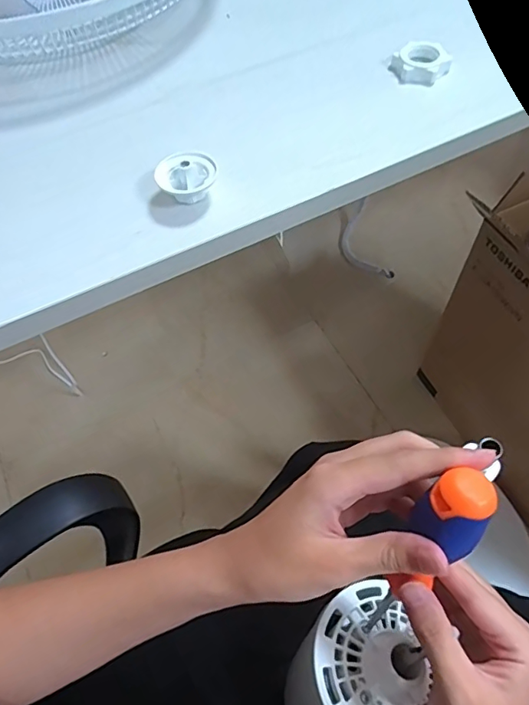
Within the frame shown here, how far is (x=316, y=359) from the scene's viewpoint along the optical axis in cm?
117.0

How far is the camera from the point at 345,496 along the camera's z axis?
0.264 metres

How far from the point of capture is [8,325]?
368mm

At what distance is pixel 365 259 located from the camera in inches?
51.47

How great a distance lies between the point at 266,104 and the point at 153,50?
0.541 feet

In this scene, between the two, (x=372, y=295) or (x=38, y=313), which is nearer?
(x=38, y=313)

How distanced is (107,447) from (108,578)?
32.49 inches

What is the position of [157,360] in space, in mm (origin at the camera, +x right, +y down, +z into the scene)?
(-261, 20, 1211)

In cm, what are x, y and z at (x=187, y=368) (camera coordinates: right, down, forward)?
(-18.5, 4.0, 119.2)

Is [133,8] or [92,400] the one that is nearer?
[133,8]

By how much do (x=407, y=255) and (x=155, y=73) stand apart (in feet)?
2.920

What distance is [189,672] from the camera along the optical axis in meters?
0.400

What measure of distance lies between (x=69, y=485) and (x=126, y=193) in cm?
29.4

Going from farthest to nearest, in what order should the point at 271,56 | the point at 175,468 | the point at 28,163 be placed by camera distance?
1. the point at 175,468
2. the point at 271,56
3. the point at 28,163

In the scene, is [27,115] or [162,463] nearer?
[27,115]

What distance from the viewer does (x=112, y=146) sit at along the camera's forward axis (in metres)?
0.459

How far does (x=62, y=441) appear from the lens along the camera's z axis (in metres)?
1.111

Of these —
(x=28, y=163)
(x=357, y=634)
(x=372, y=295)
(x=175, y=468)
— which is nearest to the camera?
(x=357, y=634)

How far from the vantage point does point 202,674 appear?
0.401 metres

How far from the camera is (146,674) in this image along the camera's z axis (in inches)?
15.51

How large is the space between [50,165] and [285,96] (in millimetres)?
231

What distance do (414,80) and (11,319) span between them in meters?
0.425

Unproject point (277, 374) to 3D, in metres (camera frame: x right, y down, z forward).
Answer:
(0.032, 0.052, 1.173)
